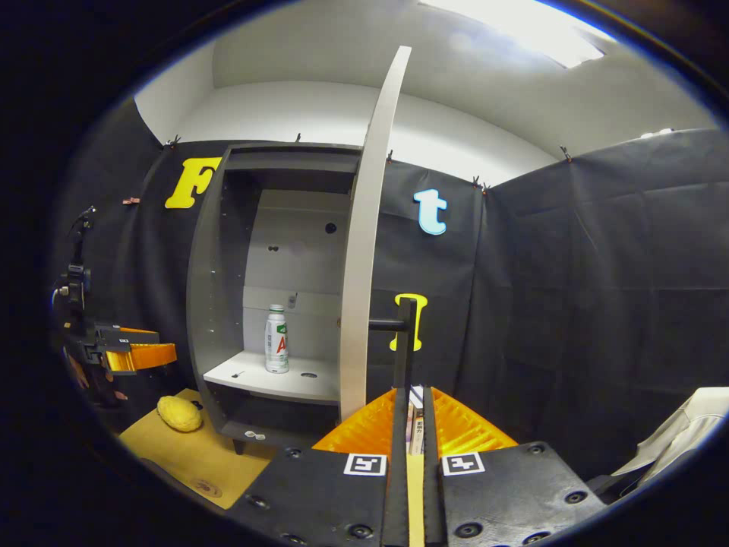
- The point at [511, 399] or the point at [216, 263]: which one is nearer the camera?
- the point at [216, 263]
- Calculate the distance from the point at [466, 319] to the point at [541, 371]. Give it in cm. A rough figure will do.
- 44 cm
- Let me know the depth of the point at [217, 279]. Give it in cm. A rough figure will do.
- 53 cm
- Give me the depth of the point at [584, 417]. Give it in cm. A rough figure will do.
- 40 cm
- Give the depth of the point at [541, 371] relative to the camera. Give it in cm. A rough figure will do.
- 64 cm
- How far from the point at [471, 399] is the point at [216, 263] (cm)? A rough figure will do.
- 115 cm
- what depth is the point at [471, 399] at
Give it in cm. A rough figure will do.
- 90 cm
